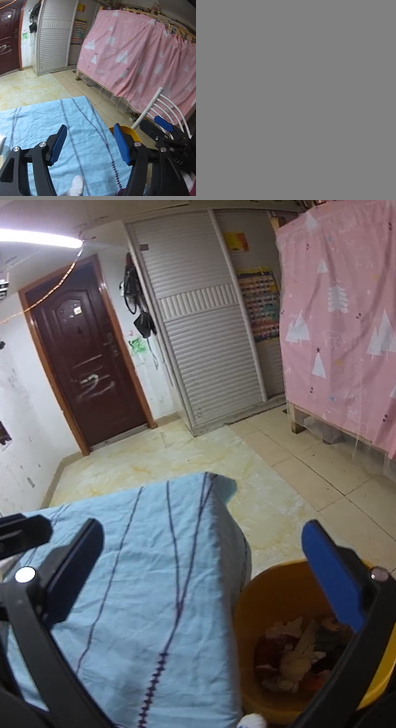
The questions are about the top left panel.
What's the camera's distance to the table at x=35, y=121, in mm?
The depth is 213 millimeters.
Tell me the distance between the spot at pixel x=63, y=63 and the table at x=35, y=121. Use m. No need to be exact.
Best guess: 2.11 meters.
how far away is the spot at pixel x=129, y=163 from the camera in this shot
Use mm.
Estimated at 61 millimeters.
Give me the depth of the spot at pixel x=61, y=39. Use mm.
1583 millimeters or so.
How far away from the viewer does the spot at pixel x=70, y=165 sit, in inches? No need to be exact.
The camera is 6 inches from the spot at pixel x=70, y=165.
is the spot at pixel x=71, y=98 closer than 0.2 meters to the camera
No
